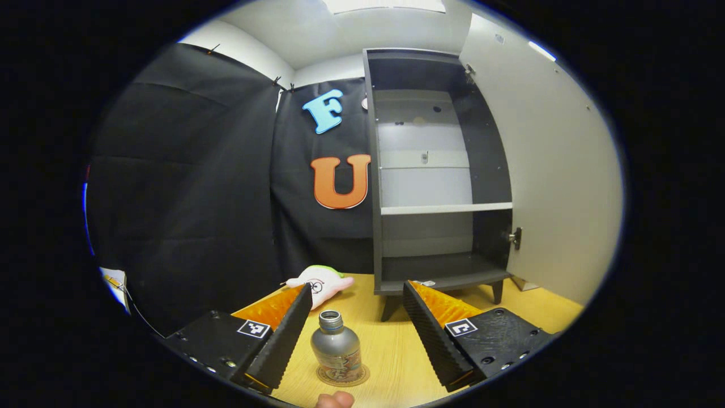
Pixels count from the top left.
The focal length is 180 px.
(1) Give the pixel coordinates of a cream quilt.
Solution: This image doesn't seem to have a cream quilt in it.
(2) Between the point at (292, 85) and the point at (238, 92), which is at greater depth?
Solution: The point at (292, 85)
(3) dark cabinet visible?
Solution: Yes
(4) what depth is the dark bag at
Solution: I can't see the dark bag here.
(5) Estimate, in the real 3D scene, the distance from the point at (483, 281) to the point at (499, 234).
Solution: 0.156 meters
